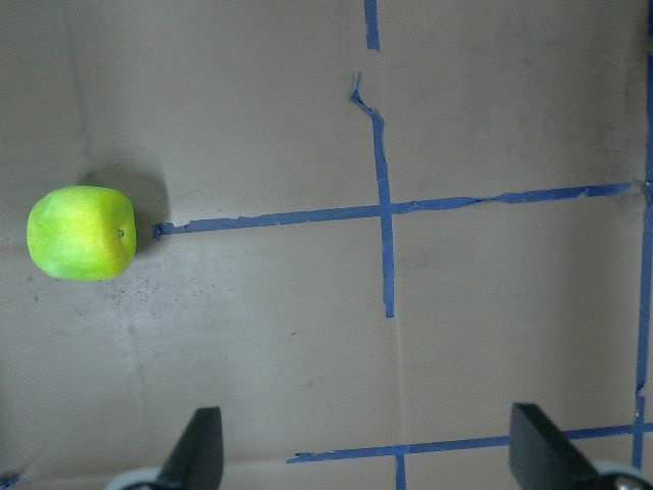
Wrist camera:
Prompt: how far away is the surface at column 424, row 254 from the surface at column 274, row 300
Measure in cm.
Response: 14.4

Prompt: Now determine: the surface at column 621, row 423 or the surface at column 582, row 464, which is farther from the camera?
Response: surface at column 621, row 423

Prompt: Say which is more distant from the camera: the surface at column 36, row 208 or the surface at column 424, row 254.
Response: surface at column 424, row 254

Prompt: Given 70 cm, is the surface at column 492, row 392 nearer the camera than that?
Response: Yep.

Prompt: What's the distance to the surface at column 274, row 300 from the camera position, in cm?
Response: 43.5

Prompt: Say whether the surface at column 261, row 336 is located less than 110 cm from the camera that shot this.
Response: Yep.

